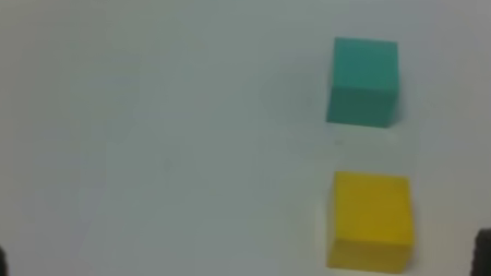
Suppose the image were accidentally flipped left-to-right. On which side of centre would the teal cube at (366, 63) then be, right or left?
left
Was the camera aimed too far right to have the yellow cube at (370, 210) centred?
no
